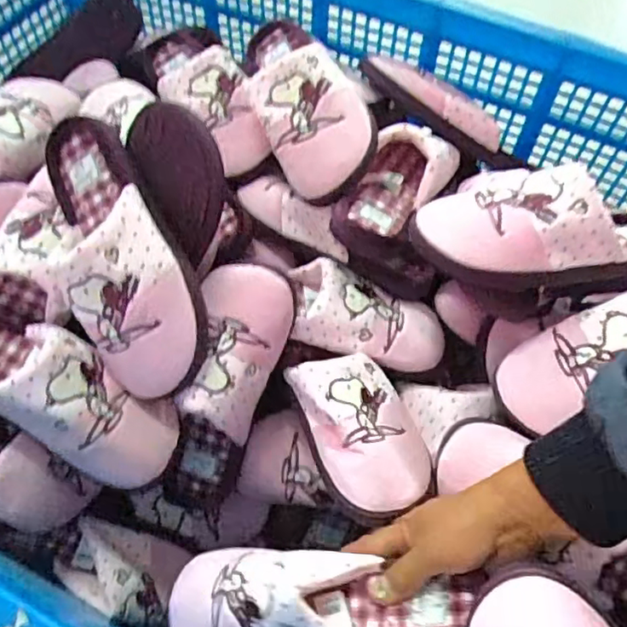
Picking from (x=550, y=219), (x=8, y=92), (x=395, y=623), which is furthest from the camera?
(x=8, y=92)

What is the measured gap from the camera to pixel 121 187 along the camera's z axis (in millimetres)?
498

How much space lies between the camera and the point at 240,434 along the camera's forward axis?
541 millimetres

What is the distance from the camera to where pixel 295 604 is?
394 millimetres

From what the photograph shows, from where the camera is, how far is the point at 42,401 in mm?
467

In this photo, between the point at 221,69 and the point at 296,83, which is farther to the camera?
the point at 221,69

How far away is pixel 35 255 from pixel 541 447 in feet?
1.411

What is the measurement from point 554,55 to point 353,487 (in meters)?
0.487

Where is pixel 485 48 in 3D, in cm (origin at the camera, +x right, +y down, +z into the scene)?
(18.5, -28.4, 64.9)

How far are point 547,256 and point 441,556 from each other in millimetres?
245

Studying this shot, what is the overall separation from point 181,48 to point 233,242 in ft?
0.950

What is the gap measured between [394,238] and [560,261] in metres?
0.144

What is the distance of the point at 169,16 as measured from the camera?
79.4 centimetres

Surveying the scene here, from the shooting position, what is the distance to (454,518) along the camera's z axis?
41.8 cm

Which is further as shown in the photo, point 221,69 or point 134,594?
point 221,69

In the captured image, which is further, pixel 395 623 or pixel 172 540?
pixel 172 540

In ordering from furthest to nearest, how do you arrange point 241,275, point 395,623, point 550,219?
point 241,275 > point 550,219 > point 395,623

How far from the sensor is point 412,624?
0.423 m

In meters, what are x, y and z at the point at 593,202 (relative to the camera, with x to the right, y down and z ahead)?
(0.222, -0.088, 0.478)

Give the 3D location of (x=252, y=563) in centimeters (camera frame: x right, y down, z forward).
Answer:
(-4.5, 18.5, 44.8)

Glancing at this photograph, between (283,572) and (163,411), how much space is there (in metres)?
0.180

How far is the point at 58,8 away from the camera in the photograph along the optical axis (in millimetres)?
767

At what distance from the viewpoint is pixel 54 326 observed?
514 millimetres
